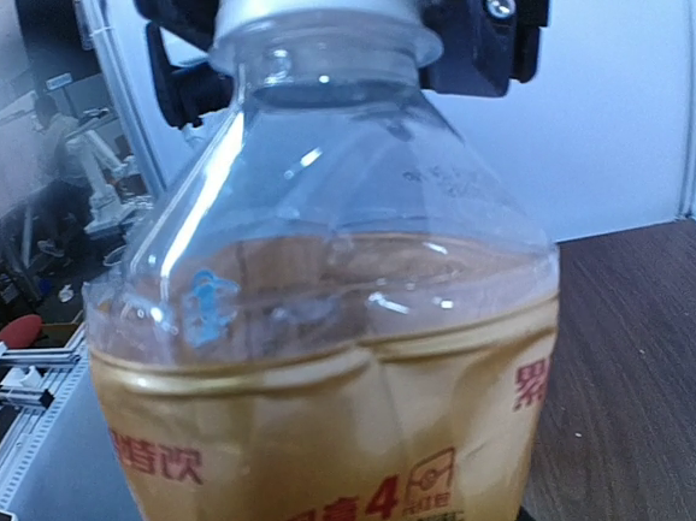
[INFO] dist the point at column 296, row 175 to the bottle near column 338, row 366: 1.1 in
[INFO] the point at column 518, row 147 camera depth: 24.0 in
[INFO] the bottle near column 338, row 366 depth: 2.0 in
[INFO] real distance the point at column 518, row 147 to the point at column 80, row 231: 150.5 in
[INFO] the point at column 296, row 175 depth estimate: 2.3 in
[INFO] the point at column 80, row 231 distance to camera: 127.6 in
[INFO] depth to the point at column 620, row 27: 19.2 in
